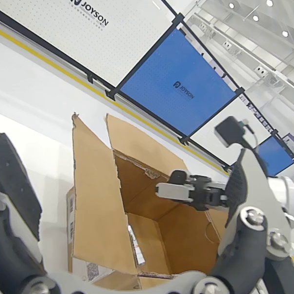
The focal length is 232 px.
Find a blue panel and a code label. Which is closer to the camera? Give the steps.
Blue panel: pixel (199, 107), depth ≈ 314.6 cm
Code label: pixel (91, 272), depth ≈ 37.6 cm
Comparison: 37.6 < 314.6
Closer: code label
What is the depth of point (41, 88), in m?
1.869
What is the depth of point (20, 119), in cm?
148.1
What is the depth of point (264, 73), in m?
6.730
